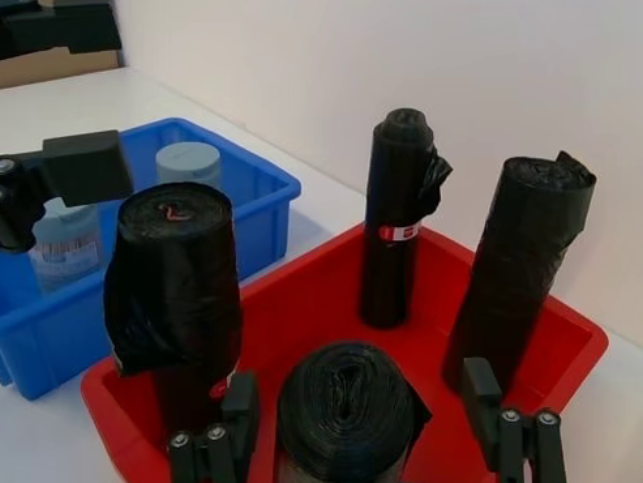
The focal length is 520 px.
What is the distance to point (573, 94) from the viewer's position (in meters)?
0.352

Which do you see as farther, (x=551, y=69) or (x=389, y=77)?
(x=389, y=77)

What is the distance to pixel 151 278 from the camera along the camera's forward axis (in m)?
0.205

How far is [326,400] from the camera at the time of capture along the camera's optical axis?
5.49 inches

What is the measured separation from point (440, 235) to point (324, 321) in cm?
10.5

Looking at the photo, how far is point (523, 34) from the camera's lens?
0.359 m

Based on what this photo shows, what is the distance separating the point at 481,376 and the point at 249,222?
0.265 meters

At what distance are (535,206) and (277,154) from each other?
0.396 metres

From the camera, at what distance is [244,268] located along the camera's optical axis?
1.377 feet

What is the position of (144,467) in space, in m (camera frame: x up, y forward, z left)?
(-0.094, 0.220, 0.073)

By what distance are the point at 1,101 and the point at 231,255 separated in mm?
622

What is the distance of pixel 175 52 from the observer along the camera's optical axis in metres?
0.685

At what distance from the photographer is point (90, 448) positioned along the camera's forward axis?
30.1 centimetres

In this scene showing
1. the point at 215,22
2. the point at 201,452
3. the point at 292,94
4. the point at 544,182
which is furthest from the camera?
the point at 215,22

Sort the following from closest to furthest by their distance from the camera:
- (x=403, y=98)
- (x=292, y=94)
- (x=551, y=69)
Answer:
(x=551, y=69)
(x=403, y=98)
(x=292, y=94)

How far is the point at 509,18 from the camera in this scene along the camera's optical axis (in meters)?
0.362

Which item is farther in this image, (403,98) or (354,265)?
(403,98)

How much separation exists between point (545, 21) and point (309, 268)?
0.238 m

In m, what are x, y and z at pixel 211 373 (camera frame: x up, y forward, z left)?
(-0.060, 0.237, 0.049)

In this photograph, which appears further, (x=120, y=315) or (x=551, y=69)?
(x=551, y=69)

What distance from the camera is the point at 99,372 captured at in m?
0.256

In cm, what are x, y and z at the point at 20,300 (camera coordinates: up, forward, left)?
(-4.3, 38.6, 22.0)

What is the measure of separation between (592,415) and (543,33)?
26.6cm
